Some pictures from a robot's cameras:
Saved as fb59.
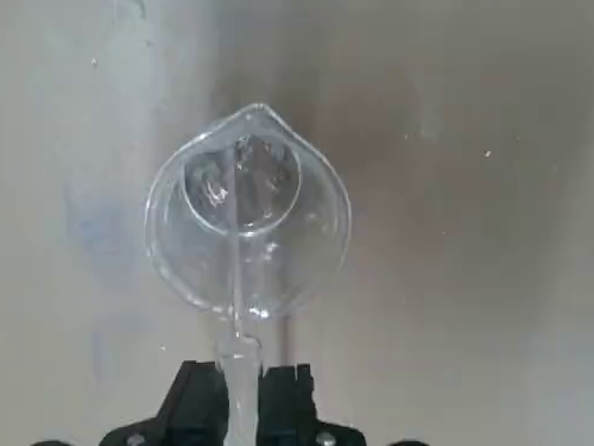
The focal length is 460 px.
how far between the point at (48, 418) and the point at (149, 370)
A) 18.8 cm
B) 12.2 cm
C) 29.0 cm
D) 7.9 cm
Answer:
D
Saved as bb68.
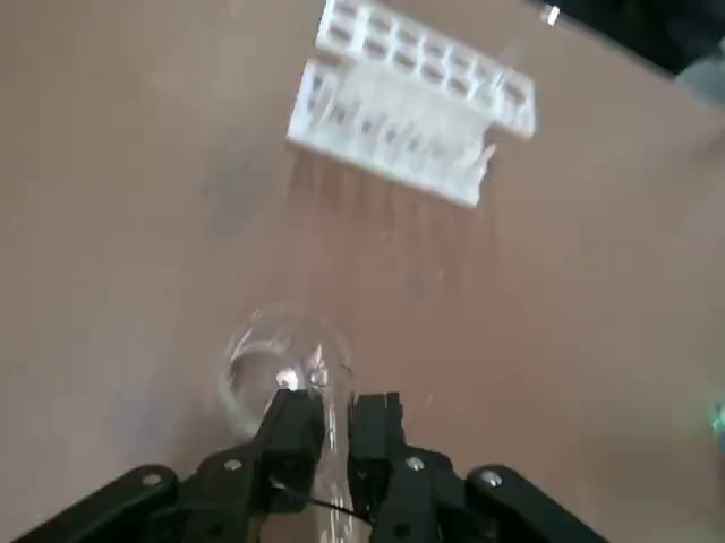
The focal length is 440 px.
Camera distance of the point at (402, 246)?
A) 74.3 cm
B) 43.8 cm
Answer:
B
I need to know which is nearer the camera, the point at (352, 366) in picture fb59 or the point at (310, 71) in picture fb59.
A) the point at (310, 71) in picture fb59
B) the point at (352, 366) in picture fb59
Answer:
A
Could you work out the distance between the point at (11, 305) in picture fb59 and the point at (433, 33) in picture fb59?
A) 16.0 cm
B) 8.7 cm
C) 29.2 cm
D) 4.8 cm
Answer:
C
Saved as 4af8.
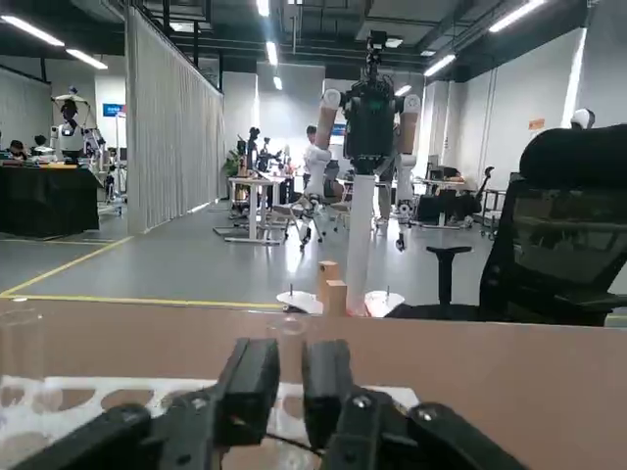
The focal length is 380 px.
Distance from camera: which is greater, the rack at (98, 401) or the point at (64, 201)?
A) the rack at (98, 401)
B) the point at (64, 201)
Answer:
B
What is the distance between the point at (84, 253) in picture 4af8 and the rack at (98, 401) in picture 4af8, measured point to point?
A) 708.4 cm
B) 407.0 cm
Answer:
B
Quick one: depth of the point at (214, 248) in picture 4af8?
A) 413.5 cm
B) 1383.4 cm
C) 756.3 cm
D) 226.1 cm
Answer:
A
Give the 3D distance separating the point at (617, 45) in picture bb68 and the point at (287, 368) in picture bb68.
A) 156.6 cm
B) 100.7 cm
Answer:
A
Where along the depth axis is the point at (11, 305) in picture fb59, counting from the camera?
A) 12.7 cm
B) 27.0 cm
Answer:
B
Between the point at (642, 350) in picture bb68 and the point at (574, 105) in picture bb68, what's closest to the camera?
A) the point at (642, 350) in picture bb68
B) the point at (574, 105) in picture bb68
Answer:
A
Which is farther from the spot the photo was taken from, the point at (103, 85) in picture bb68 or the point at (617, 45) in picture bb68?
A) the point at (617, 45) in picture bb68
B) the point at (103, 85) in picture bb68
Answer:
A
